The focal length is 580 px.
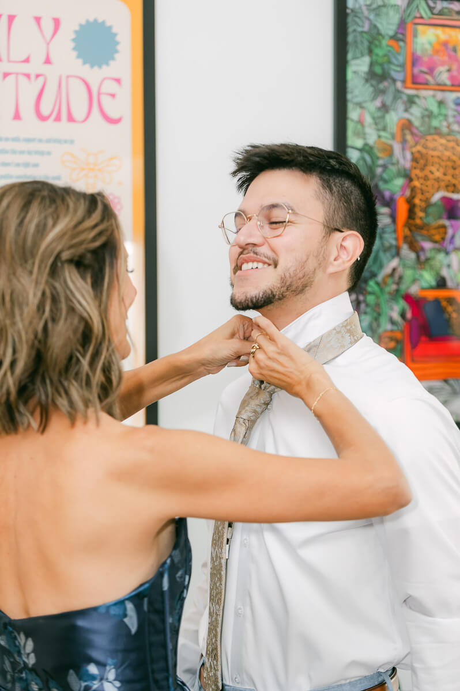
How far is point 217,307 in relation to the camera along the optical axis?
1.77m

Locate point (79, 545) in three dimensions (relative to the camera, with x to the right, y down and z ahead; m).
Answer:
(-0.20, 0.27, 0.79)

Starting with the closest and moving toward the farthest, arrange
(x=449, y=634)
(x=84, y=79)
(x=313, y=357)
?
(x=449, y=634)
(x=313, y=357)
(x=84, y=79)

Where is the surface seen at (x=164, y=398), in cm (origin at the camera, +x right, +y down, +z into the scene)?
(-20, 16, 176)

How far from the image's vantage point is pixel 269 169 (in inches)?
51.0

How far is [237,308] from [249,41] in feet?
3.15

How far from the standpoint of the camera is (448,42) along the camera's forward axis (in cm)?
179

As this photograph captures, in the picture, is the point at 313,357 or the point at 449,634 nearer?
the point at 449,634

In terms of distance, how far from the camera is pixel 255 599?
1035mm

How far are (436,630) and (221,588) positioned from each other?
364mm

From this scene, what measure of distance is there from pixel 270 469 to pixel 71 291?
14.1 inches

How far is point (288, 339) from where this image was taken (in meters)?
1.03

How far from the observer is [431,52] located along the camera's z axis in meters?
1.78

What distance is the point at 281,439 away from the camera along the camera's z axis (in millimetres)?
1112

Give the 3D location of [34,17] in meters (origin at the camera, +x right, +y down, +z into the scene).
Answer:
(-0.54, -0.91, 1.61)

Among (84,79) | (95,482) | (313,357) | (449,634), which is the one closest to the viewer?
(95,482)

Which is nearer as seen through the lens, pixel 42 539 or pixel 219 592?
pixel 42 539

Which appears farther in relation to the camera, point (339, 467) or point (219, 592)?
point (219, 592)

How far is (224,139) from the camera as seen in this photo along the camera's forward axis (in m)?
1.73

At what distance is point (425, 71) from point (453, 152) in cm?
26

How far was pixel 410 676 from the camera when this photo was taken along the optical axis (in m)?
1.79

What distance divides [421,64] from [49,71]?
1101 mm

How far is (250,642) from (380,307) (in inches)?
43.4
